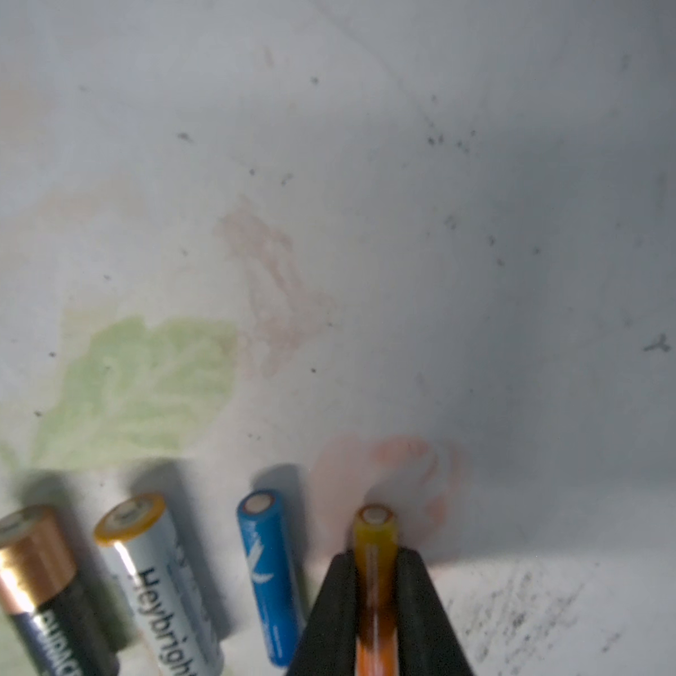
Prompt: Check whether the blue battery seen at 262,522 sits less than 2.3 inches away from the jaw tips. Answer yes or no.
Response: Yes

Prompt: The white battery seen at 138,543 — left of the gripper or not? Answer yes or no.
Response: Yes

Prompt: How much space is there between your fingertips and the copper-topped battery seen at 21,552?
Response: Around 3.0 inches

